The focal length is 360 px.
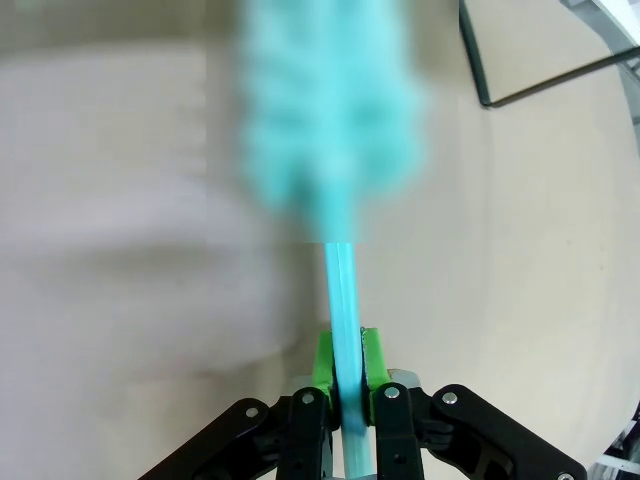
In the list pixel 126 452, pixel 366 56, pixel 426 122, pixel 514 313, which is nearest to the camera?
pixel 366 56

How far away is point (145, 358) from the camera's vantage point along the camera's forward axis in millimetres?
137

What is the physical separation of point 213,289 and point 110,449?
0.301 ft

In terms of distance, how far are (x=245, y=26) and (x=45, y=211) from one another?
131 millimetres

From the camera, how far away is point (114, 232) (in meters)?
0.13

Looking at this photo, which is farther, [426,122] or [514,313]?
[514,313]

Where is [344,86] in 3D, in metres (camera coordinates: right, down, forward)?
(0.006, -0.050, 0.107)

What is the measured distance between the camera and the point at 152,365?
13.8cm

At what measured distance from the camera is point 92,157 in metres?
0.13

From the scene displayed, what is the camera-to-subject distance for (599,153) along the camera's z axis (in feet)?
1.03

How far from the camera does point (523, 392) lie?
0.24 metres

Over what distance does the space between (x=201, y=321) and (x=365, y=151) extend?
97mm

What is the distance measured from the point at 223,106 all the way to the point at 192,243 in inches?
2.54

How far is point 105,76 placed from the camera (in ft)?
0.43

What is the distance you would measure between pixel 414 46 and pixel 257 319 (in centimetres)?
18.9

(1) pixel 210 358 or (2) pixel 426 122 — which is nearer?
(1) pixel 210 358

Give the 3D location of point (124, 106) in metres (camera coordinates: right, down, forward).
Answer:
(-0.089, -0.062, 0.136)

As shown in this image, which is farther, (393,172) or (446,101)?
(446,101)

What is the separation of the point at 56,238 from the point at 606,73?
0.62 metres

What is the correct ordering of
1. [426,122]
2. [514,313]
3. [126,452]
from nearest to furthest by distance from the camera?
[126,452], [426,122], [514,313]

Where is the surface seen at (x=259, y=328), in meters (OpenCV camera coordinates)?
(-0.030, 0.037, 0.158)

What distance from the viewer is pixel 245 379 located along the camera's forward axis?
15.4cm

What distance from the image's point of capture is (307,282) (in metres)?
0.17
